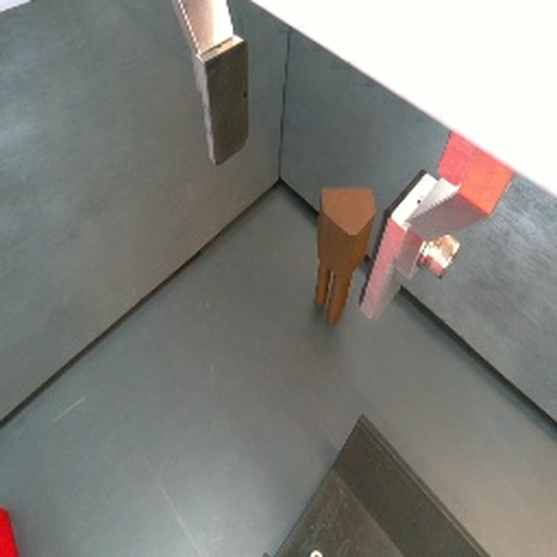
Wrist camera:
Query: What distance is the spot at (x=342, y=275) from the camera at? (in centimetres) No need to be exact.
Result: about 27cm
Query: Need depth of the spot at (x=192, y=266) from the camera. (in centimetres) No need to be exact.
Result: about 36cm
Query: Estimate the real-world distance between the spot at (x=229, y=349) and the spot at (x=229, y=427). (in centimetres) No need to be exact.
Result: about 6cm
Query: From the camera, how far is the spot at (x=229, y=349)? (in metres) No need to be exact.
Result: about 0.32m
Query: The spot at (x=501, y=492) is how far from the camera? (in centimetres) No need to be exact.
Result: about 26cm
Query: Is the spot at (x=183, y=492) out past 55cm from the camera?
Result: no
